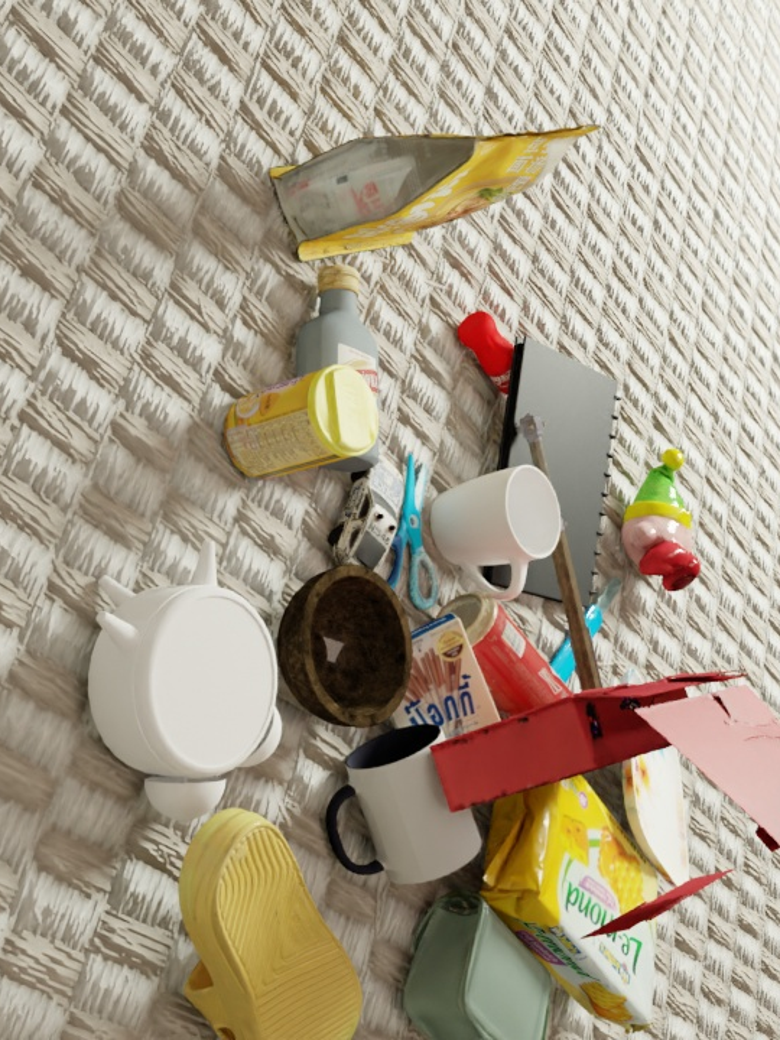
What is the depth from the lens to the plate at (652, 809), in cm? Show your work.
Edge pixels: (659, 749), (674, 885)
Actual size across the view ≈ 13.4 cm
Apparent size = √((674 - 659)² + (885 - 749)²) = 137 px
Focal length ≈ 1330 px
Distance from the camera = focal length × actual size / apparent size = 1330 × 13.4 / 137 = 130.1 cm
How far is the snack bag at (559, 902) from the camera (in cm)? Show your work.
Edge pixels: (492, 806), (650, 1019)
Actual size across the view ≈ 23.1 cm
Apparent size = √((650 - 492)² + (1019 - 806)²) = 265 px
Distance from the camera = focal length × actual size / apparent size = 1330 × 23.1 / 265 = 115.9 cm
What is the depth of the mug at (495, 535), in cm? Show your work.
Edge pixels: (428, 527), (564, 527)
Actual size across the view ≈ 11.7 cm
Apparent size = 564 - 428 = 136 px
Distance from the camera = focal length × actual size / apparent size = 1330 × 11.7 / 136 = 114.4 cm
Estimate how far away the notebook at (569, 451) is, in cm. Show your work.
Edge pixels: (564, 355), (535, 596)
Actual size across the view ≈ 23.3 cm
Apparent size = √((564 - 535)² + (596 - 355)²) = 243 px
Distance from the camera = focal length × actual size / apparent size = 1330 × 23.3 / 243 = 127.5 cm
